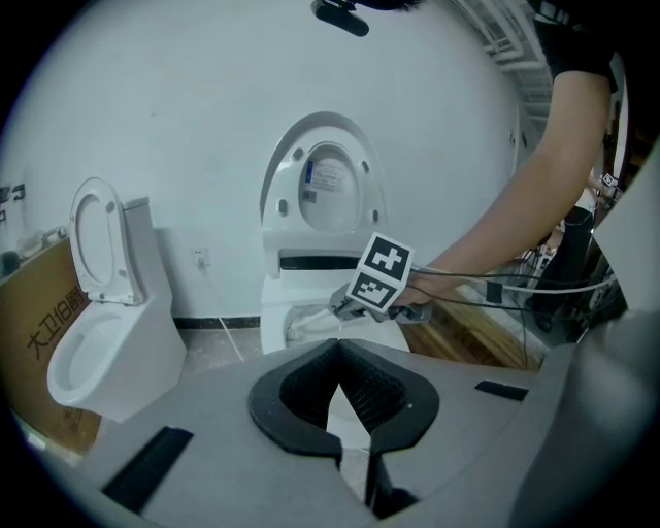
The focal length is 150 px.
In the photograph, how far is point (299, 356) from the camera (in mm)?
82

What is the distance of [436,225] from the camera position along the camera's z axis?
89.6 cm

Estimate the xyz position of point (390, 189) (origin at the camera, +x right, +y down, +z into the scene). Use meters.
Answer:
(0.270, -0.353, 0.683)

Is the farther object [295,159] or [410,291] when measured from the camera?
[295,159]

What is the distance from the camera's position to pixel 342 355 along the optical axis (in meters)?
0.097

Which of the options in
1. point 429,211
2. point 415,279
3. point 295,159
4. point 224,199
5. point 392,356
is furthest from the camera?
point 429,211

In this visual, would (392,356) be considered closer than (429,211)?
Yes

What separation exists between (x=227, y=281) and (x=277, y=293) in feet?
1.238

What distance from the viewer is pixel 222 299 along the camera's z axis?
0.671m

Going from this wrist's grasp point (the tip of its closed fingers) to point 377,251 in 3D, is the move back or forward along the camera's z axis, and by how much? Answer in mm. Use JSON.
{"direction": "forward", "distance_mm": 90}

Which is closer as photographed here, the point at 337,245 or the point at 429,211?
the point at 337,245

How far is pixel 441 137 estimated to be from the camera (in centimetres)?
62.8

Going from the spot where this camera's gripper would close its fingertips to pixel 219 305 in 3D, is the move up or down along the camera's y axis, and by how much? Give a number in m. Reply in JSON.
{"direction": "down", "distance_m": 0.167}

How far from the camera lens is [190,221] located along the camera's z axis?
0.481 metres

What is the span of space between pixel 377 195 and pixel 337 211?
0.153m

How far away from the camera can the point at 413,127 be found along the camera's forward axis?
1.858 ft

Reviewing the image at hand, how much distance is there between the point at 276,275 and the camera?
0.468 meters

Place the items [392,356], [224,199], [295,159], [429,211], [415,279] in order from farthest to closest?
[429,211]
[224,199]
[295,159]
[415,279]
[392,356]

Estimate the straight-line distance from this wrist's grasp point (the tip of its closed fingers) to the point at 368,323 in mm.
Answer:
456

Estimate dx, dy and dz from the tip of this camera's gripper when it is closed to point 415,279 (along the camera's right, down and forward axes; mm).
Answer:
(116, -27, 112)

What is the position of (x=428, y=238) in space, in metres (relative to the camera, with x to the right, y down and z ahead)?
(0.616, -0.157, 0.922)

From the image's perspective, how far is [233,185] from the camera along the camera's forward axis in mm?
489

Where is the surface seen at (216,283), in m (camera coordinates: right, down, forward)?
(-0.550, 0.095, 0.626)

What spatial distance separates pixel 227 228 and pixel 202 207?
0.129 metres

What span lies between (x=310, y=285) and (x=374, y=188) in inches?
15.54

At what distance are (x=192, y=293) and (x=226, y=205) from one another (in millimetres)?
470

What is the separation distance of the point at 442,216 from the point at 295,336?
42.74 inches
